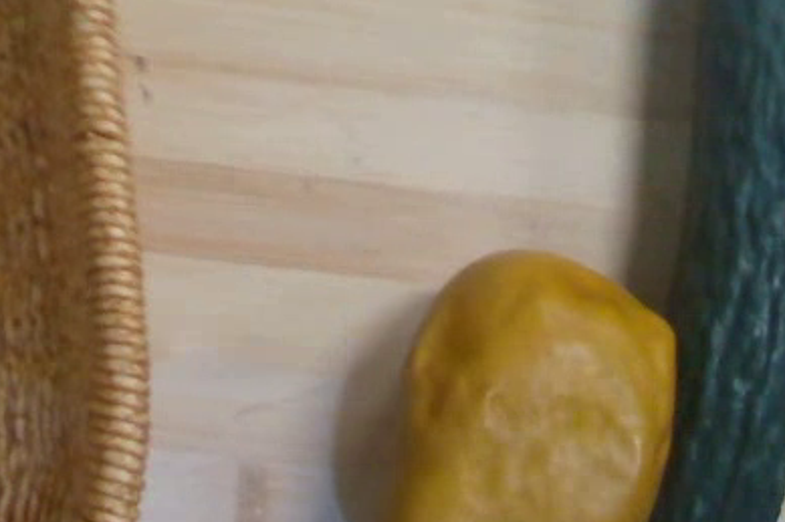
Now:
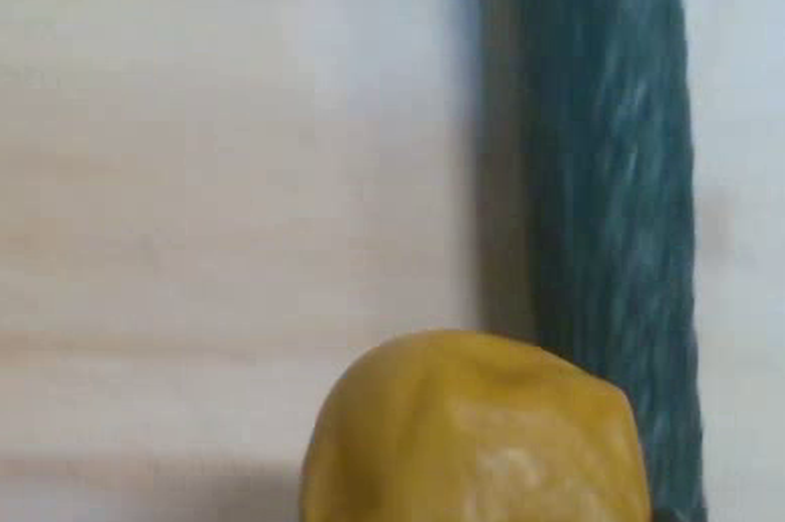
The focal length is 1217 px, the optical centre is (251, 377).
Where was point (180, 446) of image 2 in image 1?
[332, 169]
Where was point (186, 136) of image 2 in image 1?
out of view
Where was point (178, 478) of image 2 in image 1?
[327, 199]
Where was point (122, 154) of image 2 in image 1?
out of view
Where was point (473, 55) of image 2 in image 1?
out of view
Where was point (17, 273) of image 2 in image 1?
out of view
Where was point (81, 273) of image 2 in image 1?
out of view
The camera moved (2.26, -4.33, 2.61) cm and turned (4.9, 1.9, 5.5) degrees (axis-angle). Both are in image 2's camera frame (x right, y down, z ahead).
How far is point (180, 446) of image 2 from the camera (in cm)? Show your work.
Match in image 1: (332, 169)
Lens distortion: small
Without the rotation = (332, 169) rotated by (-4.9, -1.9, -5.5) degrees = (276, 270)
Disparity in y = 270 − 446 = -176 px
Pixels from centre = 270 − 377 = -107 px
Depth = (focal length × move down − pixels from centre × move ahead) ÷ disparity = (1217 × (-4.33) − (-107) × 2.61) ÷ (-176) = (-5269.61 − (-279.27)) ÷ (-176) = -4990.34 ÷ (-176) = 28.4 cm
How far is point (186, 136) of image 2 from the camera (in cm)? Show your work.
Match in image 1: out of view, so can't triangulate
Depth ≈ 30.3 cm
